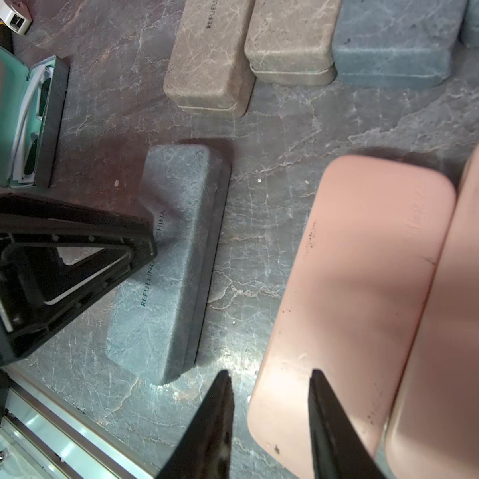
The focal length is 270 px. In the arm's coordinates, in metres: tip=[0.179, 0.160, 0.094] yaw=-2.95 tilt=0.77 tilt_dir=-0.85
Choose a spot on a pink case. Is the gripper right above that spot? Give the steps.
Pink case: pixel (383, 205)
Going straight down, the gripper lands at: (315, 355)
Offset right in the image ≈ 0.039 m
Offset up in the image ≈ 0.073 m
Image right, in the arm's axes = (cos(yaw), sin(yaw)) = (cos(-2.95), sin(-2.95)) = (-0.982, -0.190)
Image up, in the arm's axes = (-sin(yaw), cos(yaw)) = (0.190, -0.982)
Move = offset right × image right + offset up × image up = 0.039 × (-0.982, -0.190) + 0.073 × (0.190, -0.982) = (-0.024, -0.079) m
New position = tip + move = (0.179, 0.160) + (-0.024, -0.079) = (0.155, 0.081) m
Distance to move = √((-0.024)² + (-0.079)²) = 0.083 m
Lined up (within 0.02 m)? 0.083 ≥ 0.02, so no
